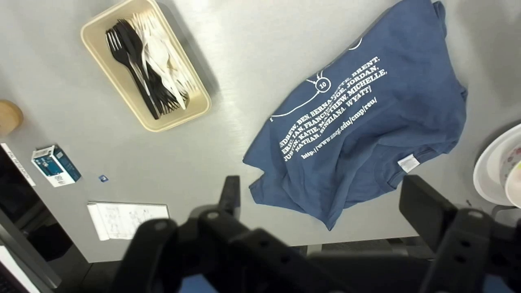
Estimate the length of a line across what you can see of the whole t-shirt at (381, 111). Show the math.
Physical size ≈ 47.6 cm
Edges: (271, 205), (448, 55)
Size in pixels = √((448 − 271)² + (205 − 55)²) = 232 px
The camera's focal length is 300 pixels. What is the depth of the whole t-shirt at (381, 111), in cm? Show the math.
Depth = focal length × physical size ÷ size in pixels = 300 × 47.6 ÷ 232 = 61.6 cm
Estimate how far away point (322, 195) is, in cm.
70.2
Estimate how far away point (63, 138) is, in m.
0.67
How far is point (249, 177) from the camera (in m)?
0.70
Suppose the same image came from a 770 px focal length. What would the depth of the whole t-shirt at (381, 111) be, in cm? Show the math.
Depth = focal length × physical size ÷ size in pixels = 770 × 47.6 ÷ 232 = 158.0 cm
